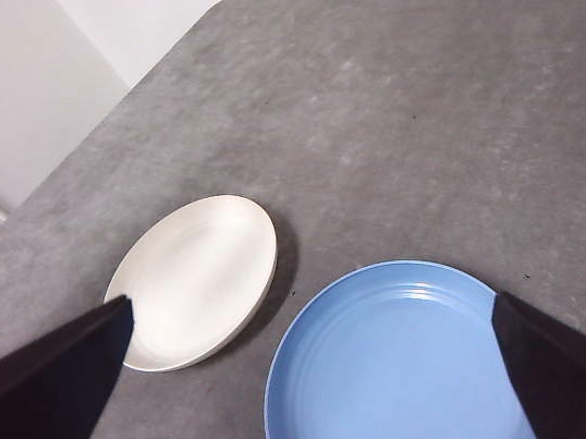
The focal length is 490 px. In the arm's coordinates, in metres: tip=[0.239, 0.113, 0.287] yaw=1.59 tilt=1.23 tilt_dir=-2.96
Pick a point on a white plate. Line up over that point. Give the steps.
White plate: pixel (197, 280)
Spot straight below the gripper: below the image
Offset right in the image ~ -0.237 m
Offset up in the image ~ 0.242 m
Image right, in the arm's axes = (cos(yaw), sin(yaw)) = (cos(1.59), sin(1.59)) = (-0.019, 1.000)
Image up, in the arm's axes = (-sin(yaw), cos(yaw)) = (-1.000, -0.019)
Move = offset right * image right + offset up * image up = -0.237 * (-0.019, 1.000) + 0.242 * (-1.000, -0.019) = (-0.237, -0.242) m
New position = tip + move = (0.239, 0.113) + (-0.237, -0.242) = (0.002, -0.129) m
Distance to move = sqrt((-0.237)**2 + (-0.242)**2) = 0.339 m
Already lined up (within 0.02 m)? 0.339 >= 0.02, so no
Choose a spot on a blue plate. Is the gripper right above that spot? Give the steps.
Blue plate: pixel (402, 368)
Spot straight below the gripper: below the image
Offset right in the image ~ -0.040 m
Offset up in the image ~ 0.111 m
Image right, in the arm's axes = (cos(yaw), sin(yaw)) = (cos(1.59), sin(1.59)) = (-0.019, 1.000)
Image up, in the arm's axes = (-sin(yaw), cos(yaw)) = (-1.000, -0.019)
Move = offset right * image right + offset up * image up = -0.040 * (-0.019, 1.000) + 0.111 * (-1.000, -0.019) = (-0.110, -0.042) m
New position = tip + move = (0.239, 0.113) + (-0.110, -0.042) = (0.129, 0.071) m
Distance to move = sqrt((-0.110)**2 + (-0.042)**2) = 0.118 m
Lined up (within 0.02 m)? 0.118 >= 0.02, so no
